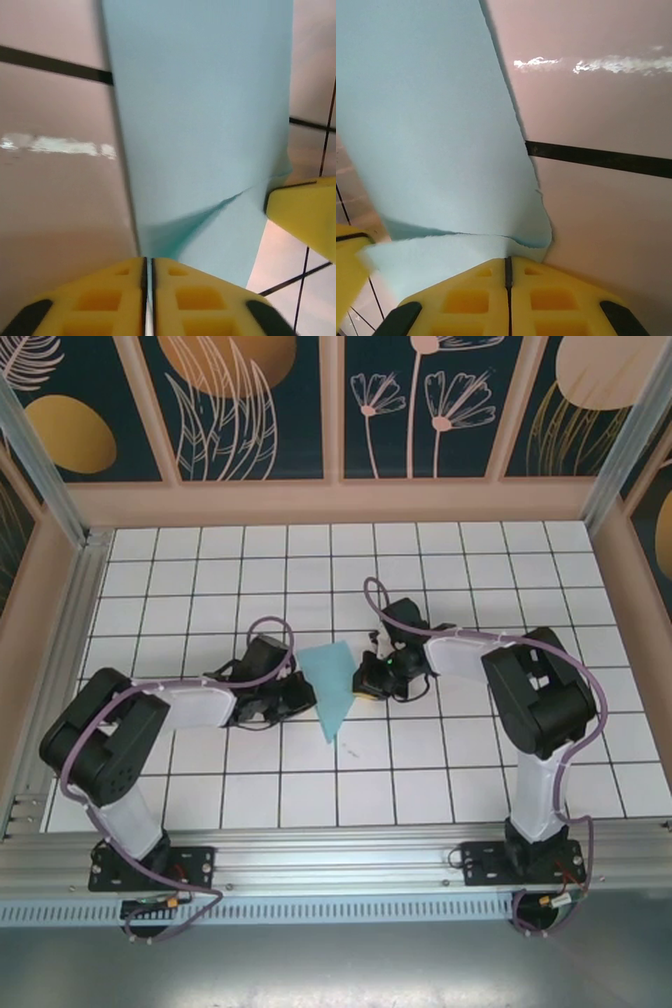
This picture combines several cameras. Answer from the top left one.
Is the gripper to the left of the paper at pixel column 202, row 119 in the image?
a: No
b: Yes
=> b
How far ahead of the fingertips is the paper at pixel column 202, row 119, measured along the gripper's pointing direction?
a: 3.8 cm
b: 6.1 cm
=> a
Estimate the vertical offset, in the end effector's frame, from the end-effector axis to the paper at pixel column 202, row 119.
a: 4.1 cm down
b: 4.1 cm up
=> b
